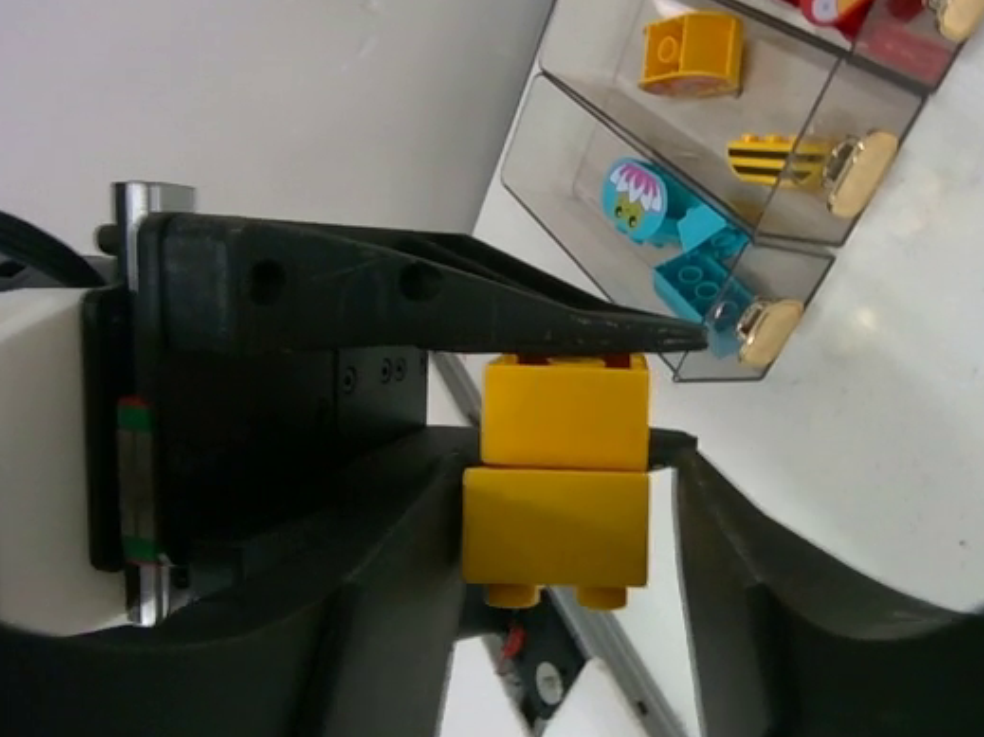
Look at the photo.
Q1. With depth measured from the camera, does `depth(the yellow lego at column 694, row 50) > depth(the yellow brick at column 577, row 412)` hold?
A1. Yes

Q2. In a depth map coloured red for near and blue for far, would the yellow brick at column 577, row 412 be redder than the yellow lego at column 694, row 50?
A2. Yes

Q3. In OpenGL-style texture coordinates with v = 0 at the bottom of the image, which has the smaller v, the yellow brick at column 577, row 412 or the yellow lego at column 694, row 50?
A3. The yellow brick

